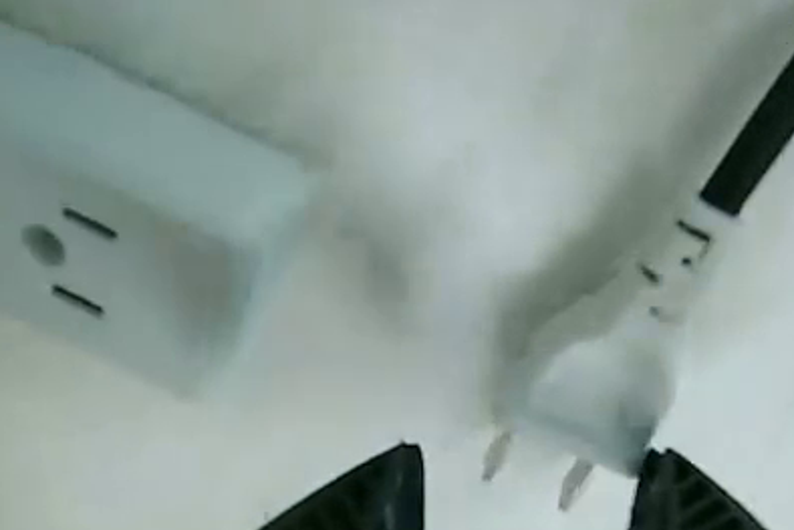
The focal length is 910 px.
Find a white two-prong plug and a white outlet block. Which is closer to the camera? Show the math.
White two-prong plug: pixel (589, 387), depth ~ 12.0 cm
White outlet block: pixel (65, 196), depth ~ 9.8 cm
Comparison: 9.8 < 12.0
Closer to the camera: white outlet block
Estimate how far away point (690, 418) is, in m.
0.132
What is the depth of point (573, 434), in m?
0.124
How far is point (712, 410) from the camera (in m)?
0.130
